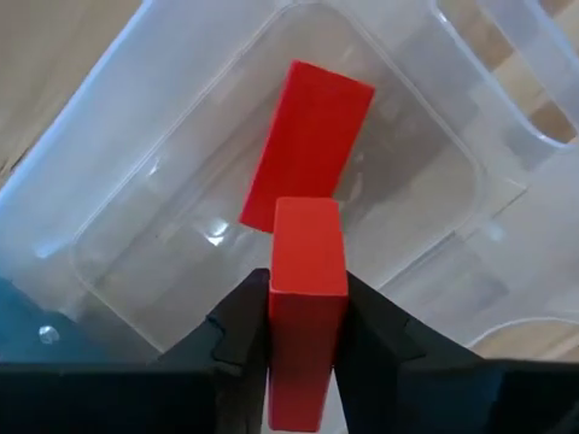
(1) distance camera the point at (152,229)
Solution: 0.18 m
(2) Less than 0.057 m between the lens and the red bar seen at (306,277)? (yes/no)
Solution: no
